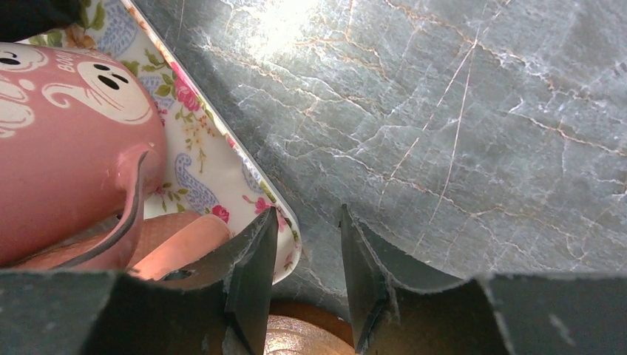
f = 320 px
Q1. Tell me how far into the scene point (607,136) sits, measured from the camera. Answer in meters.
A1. ~0.111 meters.

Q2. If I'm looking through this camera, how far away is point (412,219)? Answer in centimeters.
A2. ~14.3 centimeters.

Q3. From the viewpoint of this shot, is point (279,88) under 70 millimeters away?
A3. No.

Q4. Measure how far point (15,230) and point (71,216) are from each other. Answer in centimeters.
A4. ~1.6 centimeters.

